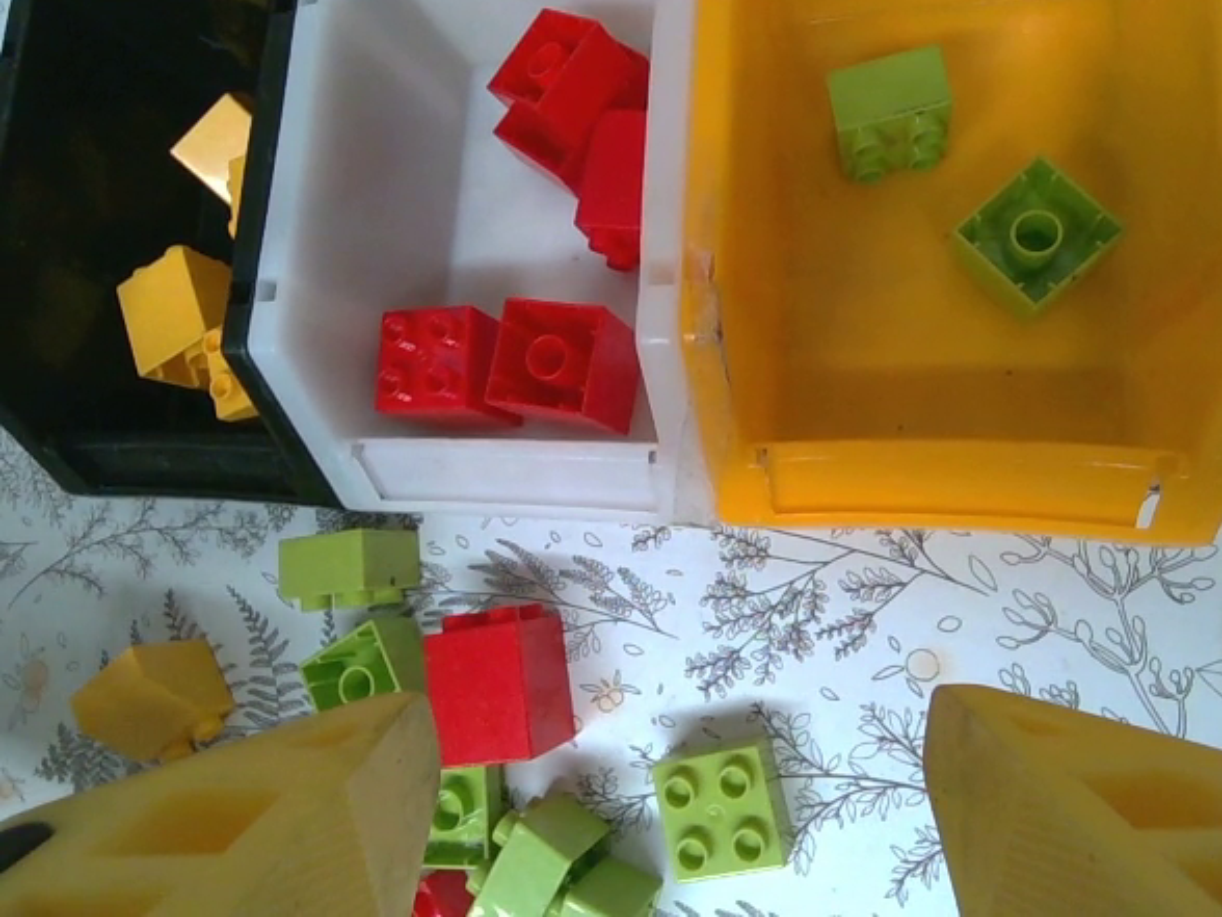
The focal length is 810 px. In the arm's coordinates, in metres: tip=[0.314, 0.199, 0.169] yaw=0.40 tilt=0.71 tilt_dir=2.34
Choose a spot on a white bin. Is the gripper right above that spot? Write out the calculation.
White bin: pixel (395, 127)
Going straight down, the gripper lands at: (834, 647)
Offset right in the picture ≈ -0.125 m
Offset up in the picture ≈ 0.165 m
Picture right, in the arm's axes = (cos(yaw), sin(yaw)) = (cos(0.40), sin(0.40)) = (0.921, 0.389)
Picture up, in the arm's axes = (-sin(yaw), cos(yaw)) = (-0.389, 0.921)
Move = offset right · picture right + offset up · picture up = -0.125 · (0.921, 0.389) + 0.165 · (-0.389, 0.921) = (-0.179, 0.103) m
Goal = tip + move = (0.314, 0.199) + (-0.179, 0.103) = (0.135, 0.302) m
Distance to move = √((-0.179)² + 0.103²) = 0.207 m
Lined up (within 0.02 m)? 0.207 ≥ 0.02, so no
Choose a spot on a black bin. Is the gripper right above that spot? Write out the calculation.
Black bin: pixel (84, 333)
Going straight down, the gripper lands at: (834, 647)
Offset right in the picture ≈ -0.253 m
Offset up in the picture ≈ 0.109 m
Picture right, in the arm's axes = (cos(yaw), sin(yaw)) = (cos(0.40), sin(0.40)) = (0.921, 0.389)
Picture up, in the arm's axes = (-sin(yaw), cos(yaw)) = (-0.389, 0.921)
Move = offset right · picture right + offset up · picture up = -0.253 · (0.921, 0.389) + 0.109 · (-0.389, 0.921) = (-0.275, 0.002) m
Goal = tip + move = (0.314, 0.199) + (-0.275, 0.002) = (0.039, 0.201) m
Distance to move = √((-0.275)² + 0.002²) = 0.275 m
Lined up (within 0.02 m)? 0.275 ≥ 0.02, so no
